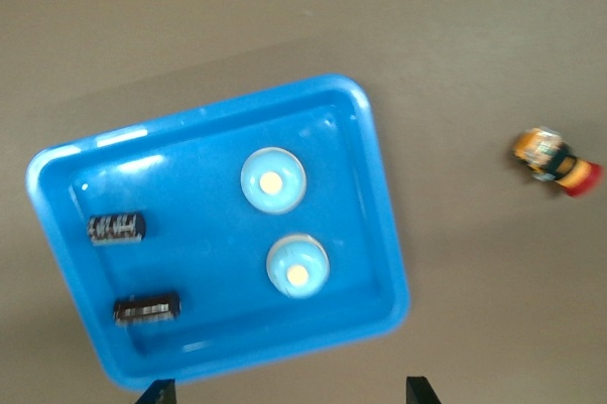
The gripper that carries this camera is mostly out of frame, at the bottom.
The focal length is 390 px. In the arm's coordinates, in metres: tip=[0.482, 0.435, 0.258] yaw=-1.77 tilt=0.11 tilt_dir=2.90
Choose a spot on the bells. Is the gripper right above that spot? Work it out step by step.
Bells: at (273, 180)
Where the gripper would land: (304, 251)
Gap right in the picture ≈ -0.026 m
Gap up in the picture ≈ 0.070 m
Picture right, in the arm's axes = (cos(yaw), sin(yaw)) = (cos(-1.77), sin(-1.77)) = (-0.198, -0.980)
Picture up, in the arm's axes = (-sin(yaw), cos(yaw)) = (0.980, -0.198)
Move = gap right × picture right + gap up × picture up = -0.026 × (-0.198, -0.980) + 0.070 × (0.980, -0.198) = (0.074, 0.012) m
Goal = tip + move = (0.482, 0.435) + (0.074, 0.012) = (0.556, 0.447) m
Length of the move = √(0.074² + 0.012²) = 0.075 m
Lined up (within 0.02 m)? 0.075 ≥ 0.02, so no
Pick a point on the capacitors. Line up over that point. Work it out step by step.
Capacitors: at (117, 227)
Where the gripper would land: (304, 251)
Gap right in the picture ≈ -0.184 m
Gap up in the picture ≈ 0.027 m
Picture right, in the arm's axes = (cos(yaw), sin(yaw)) = (cos(-1.77), sin(-1.77)) = (-0.198, -0.980)
Picture up, in the arm's axes = (-sin(yaw), cos(yaw)) = (0.980, -0.198)
Move = gap right × picture right + gap up × picture up = -0.184 × (-0.198, -0.980) + 0.027 × (0.980, -0.198) = (0.063, 0.175) m
Goal = tip + move = (0.482, 0.435) + (0.063, 0.175) = (0.545, 0.610) m
Length of the move = √(0.063² + 0.175²) = 0.186 m
Lined up already (within 0.02 m)? 0.186 ≥ 0.02, so no
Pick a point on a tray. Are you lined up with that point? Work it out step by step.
Tray: at (387, 252)
Where the gripper would land: (304, 251)
Gap right in the picture ≈ 0.083 m
Gap up in the picture ≈ -0.004 m
Picture right, in the arm's axes = (cos(yaw), sin(yaw)) = (cos(-1.77), sin(-1.77)) = (-0.198, -0.980)
Picture up, in the arm's axes = (-sin(yaw), cos(yaw)) = (0.980, -0.198)
Move = gap right × picture right + gap up × picture up = 0.083 × (-0.198, -0.980) + (-0.004) × (0.980, -0.198) = (-0.020, -0.081) m
Goal = tip + move = (0.482, 0.435) + (-0.020, -0.081) = (0.462, 0.354) m
Length of the move = √((-0.020)² + (-0.081)²) = 0.083 m
Lined up (within 0.02 m)? 0.083 ≥ 0.02, so no
